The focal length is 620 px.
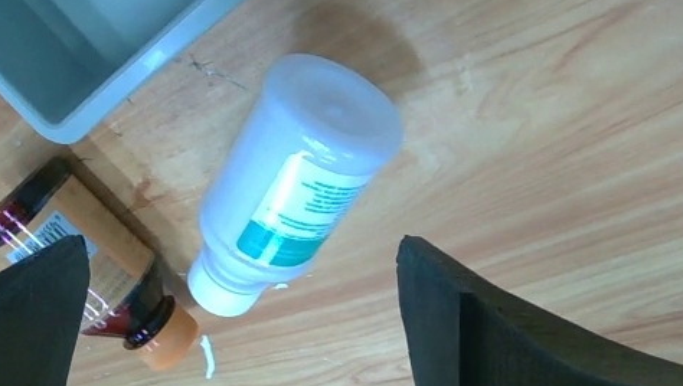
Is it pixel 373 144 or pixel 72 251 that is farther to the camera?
pixel 373 144

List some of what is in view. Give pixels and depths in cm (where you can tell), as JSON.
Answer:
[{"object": "grey divided tray", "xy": [94, 81]}, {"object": "small white scrap", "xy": [208, 356], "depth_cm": 31.1}, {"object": "white bottle", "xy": [296, 183], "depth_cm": 18.0}, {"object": "orange cap", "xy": [169, 339], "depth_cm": 25.9}]

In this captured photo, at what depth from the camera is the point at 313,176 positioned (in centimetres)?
17.8

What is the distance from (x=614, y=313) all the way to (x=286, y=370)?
5.81 inches

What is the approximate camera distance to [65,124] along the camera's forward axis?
0.642 ft

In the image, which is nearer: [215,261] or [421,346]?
[421,346]

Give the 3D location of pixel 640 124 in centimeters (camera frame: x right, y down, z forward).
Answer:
(9.0, -2.1, 20.0)

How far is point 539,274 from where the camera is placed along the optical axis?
241mm

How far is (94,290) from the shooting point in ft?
0.773

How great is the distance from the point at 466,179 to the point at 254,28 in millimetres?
90

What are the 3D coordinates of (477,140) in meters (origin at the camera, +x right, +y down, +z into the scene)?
(0.045, -0.018, 0.213)

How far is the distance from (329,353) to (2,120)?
0.178m

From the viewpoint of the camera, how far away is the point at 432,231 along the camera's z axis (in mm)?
238

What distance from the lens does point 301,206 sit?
0.185 meters

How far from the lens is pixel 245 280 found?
0.703 feet

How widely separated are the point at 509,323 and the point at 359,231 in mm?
151

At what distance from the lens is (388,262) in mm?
251

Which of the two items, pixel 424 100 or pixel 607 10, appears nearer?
pixel 607 10
